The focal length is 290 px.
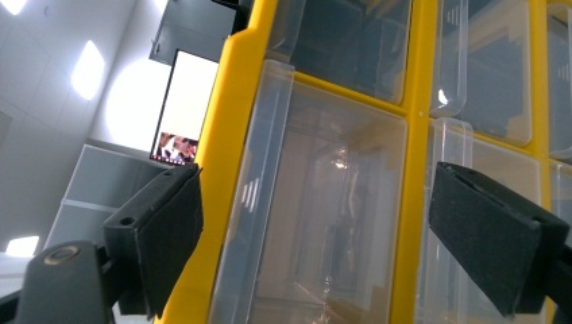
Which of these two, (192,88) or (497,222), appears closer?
(497,222)

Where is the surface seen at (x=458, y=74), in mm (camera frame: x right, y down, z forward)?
(93, -48, 159)

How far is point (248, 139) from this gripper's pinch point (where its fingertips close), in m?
0.032

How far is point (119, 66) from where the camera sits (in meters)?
3.494

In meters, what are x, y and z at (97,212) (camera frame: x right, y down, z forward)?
(-1.076, 0.288, 1.656)

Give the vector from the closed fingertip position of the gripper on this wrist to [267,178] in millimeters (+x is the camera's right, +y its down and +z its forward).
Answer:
(-17, 0, 9)

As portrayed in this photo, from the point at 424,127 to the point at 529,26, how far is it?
133mm

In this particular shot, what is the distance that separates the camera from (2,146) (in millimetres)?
2357

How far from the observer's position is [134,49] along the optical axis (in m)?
3.544

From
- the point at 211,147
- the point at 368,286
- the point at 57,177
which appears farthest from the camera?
the point at 57,177

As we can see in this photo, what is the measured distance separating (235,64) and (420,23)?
11.6cm

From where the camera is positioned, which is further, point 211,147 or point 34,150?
point 34,150

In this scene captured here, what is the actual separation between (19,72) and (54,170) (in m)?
1.057

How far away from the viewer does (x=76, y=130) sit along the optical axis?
3.192m

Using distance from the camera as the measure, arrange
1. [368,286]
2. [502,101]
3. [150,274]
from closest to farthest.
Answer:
[150,274] → [368,286] → [502,101]

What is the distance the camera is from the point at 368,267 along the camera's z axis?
5.48 inches

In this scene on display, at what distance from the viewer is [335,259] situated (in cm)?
13.8

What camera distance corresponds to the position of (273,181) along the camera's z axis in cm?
12.3

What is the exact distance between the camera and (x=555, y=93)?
194mm

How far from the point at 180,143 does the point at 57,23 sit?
217.3 centimetres

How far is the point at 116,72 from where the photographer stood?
11.434ft

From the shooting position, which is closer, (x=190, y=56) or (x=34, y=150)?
(x=190, y=56)

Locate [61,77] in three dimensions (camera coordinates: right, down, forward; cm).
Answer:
(-218.3, -81.8, 281.1)

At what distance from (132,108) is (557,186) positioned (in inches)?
154.67

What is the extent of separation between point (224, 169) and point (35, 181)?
3577mm

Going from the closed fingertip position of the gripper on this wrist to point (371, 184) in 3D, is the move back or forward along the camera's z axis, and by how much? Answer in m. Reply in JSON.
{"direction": "forward", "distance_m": 0.034}

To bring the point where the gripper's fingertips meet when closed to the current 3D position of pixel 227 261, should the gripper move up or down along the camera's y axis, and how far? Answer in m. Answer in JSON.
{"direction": "down", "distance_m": 0.031}
